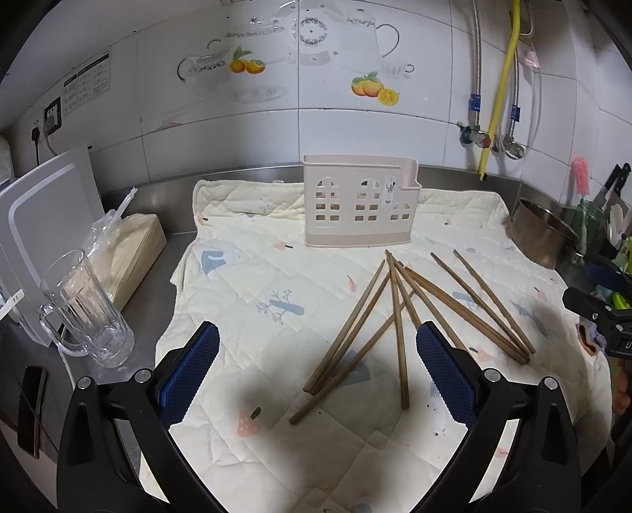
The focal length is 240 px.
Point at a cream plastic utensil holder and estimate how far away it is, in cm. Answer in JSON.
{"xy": [360, 200], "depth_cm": 36.1}
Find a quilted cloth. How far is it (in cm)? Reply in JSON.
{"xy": [277, 298], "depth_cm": 30.9}
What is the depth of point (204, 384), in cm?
20.1
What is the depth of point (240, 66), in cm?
32.5
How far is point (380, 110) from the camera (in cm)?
40.9
